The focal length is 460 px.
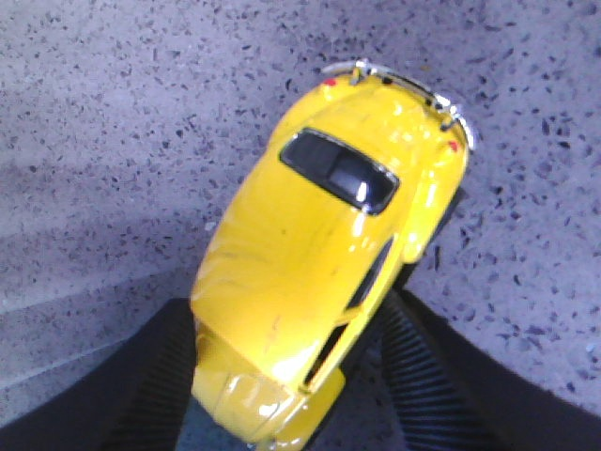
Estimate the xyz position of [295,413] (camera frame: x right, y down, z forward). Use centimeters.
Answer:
(-0.1, 4.9, 10.9)

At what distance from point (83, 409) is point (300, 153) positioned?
0.210ft

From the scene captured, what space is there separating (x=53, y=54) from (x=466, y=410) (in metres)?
0.203

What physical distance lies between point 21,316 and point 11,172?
69mm

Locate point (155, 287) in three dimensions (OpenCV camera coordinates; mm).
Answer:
(-58, 33, 184)

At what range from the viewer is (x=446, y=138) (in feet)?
0.349

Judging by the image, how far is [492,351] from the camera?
13.4 centimetres

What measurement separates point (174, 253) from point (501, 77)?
128mm

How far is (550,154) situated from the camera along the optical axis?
0.123 meters

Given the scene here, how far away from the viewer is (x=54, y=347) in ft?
0.701

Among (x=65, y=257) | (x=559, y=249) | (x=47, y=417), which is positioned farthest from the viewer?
(x=65, y=257)

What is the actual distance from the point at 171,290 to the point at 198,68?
0.279ft

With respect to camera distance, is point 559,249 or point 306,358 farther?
point 559,249

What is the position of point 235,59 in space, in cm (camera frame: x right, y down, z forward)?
(-2.3, -5.0, 15.9)

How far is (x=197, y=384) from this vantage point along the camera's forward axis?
11.0 centimetres

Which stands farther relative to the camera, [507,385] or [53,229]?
[53,229]

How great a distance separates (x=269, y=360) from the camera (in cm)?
10.3

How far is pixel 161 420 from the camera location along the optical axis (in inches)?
3.35

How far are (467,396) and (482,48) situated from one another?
0.094 m

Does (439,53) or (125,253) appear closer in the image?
(439,53)

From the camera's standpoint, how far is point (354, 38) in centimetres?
14.1

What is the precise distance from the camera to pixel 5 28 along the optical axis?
207mm

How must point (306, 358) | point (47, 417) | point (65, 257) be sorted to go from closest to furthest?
point (47, 417) < point (306, 358) < point (65, 257)
